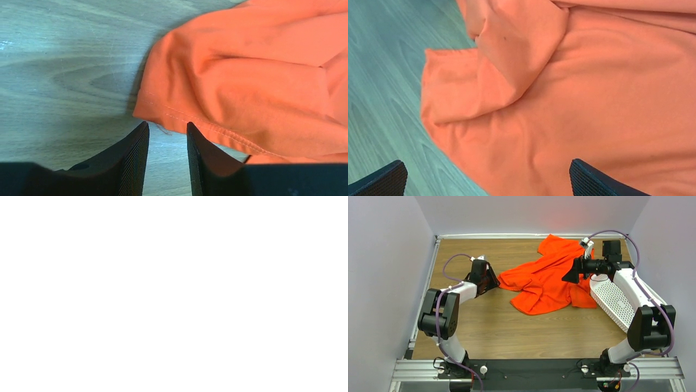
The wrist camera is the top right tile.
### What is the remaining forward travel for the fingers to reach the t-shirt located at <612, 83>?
The t-shirt located at <612, 83>: 5.9 in.

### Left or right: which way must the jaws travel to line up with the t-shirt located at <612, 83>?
Going by the photo, right.

